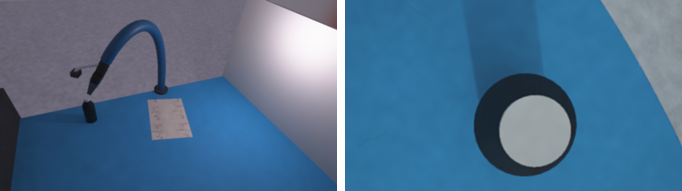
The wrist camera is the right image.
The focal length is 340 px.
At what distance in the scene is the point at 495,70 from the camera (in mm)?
294

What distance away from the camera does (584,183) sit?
0.967 feet

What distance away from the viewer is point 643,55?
0.97m

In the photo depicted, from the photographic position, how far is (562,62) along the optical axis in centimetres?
29.7

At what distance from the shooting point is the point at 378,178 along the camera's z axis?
28.5cm
